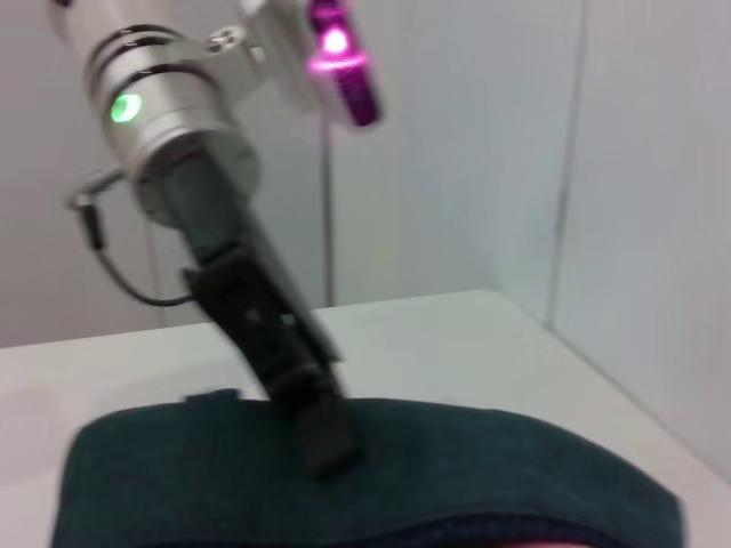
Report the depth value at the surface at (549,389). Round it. Depth: 62 cm.
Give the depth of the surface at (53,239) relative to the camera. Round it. Roughly 138 cm.
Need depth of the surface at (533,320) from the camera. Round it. Depth: 73 cm.
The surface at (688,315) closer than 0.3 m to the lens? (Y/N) N
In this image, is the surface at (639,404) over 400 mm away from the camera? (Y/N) Y
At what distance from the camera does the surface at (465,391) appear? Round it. 61 cm or so.
